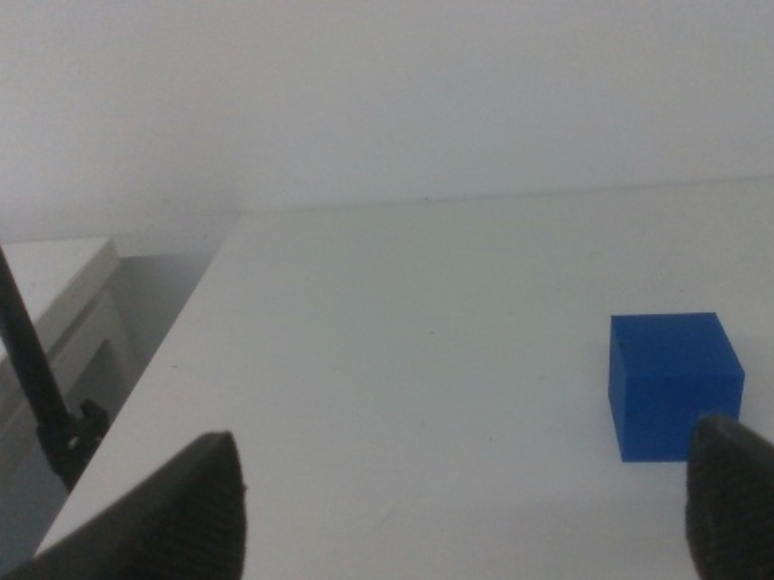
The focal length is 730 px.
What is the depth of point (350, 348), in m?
0.445
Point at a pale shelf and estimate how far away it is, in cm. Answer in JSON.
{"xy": [68, 269], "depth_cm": 56.7}
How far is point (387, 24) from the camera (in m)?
0.564
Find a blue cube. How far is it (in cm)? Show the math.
Position in the image: (674, 384)
Edges: (676, 314), (676, 461)
Size in pixels = 461 - 314 = 147 px
Actual size ~ 6.7 cm
Distance from the camera = focal length * actual size / size in pixels = 730 * 6.7 / 147 = 33.3 cm
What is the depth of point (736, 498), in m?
0.100
